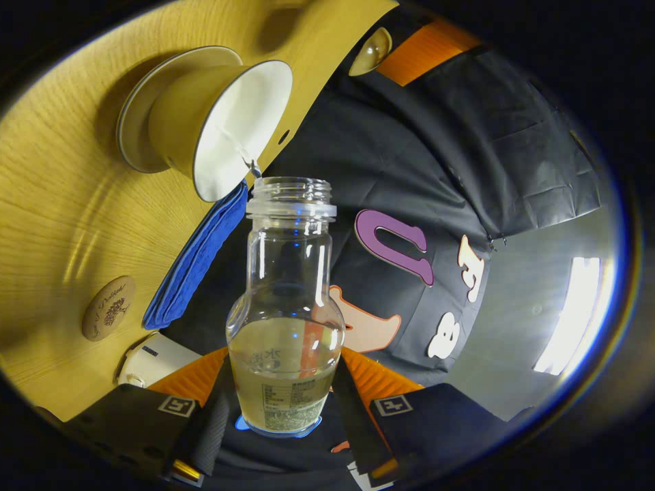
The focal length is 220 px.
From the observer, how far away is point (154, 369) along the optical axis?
223mm

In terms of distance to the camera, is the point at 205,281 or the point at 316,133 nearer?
the point at 205,281

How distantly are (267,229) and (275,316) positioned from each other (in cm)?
4.4

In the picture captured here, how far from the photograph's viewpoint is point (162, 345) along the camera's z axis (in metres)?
0.300

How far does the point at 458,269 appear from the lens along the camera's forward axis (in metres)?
0.937

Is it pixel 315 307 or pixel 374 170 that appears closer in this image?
pixel 315 307

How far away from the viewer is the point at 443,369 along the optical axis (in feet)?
2.629

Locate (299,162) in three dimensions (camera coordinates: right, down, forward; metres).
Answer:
(-0.085, -0.326, 0.702)

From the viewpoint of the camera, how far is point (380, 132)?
0.821 m

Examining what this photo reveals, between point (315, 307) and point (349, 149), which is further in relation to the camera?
point (349, 149)

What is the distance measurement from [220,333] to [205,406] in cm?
50.9

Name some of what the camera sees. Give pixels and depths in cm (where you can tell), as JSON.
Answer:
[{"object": "coaster", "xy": [108, 309], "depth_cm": 12.9}, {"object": "clear water bottle", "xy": [286, 299]}, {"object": "teacup", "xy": [235, 125]}]

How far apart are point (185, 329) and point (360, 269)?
21.38 inches

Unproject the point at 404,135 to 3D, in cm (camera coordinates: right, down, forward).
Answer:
(37.1, -55.0, 82.3)

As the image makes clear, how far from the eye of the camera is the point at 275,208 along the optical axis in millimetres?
88

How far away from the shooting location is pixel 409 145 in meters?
0.834

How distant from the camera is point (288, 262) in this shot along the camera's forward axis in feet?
0.308

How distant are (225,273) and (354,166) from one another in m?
0.621
